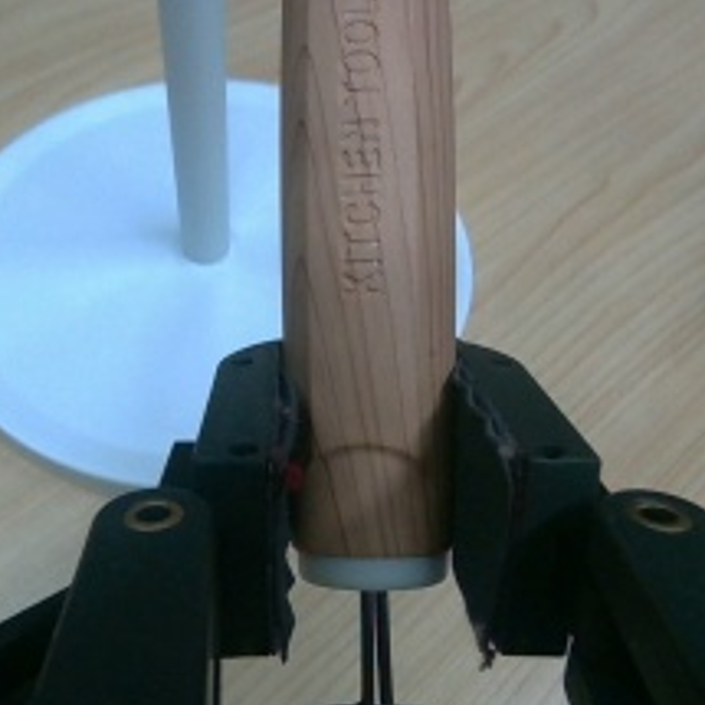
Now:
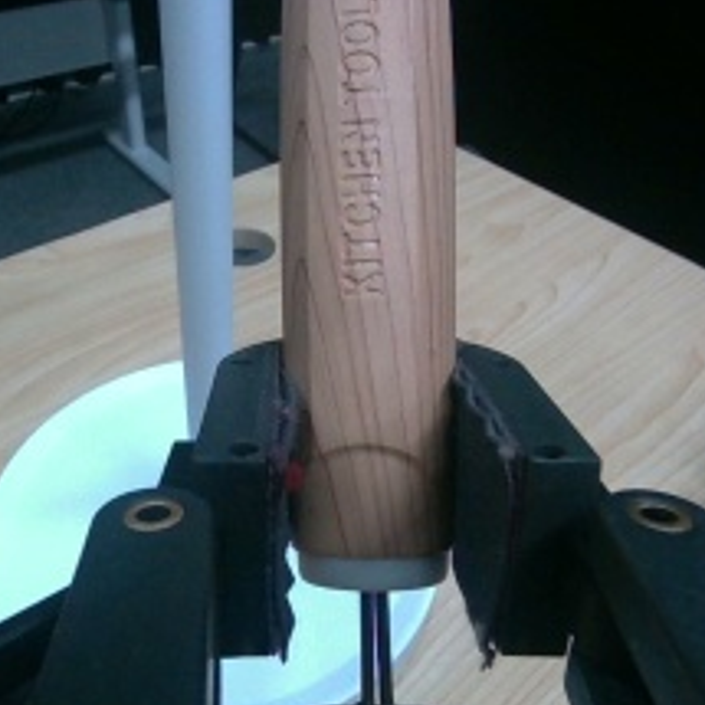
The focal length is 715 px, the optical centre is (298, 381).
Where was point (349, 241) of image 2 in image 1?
moved
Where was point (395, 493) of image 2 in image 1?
moved
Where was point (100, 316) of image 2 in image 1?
[54, 39]
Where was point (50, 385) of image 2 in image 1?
[1, 117]
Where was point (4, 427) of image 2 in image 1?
out of view
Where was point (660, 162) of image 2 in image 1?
out of view
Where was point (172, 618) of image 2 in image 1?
on the gripper
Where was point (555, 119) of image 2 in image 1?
out of view
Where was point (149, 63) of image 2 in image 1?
out of view
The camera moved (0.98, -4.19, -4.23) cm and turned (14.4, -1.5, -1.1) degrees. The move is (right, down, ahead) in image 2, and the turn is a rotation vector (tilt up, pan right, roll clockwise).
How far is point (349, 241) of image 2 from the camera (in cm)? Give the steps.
Same point in image 1: it moved, so can't triangulate
Depth by eye ≈ 9.6 cm
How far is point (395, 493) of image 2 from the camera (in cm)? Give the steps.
Same point in image 1: it moved, so can't triangulate
Depth by eye ≈ 9.5 cm
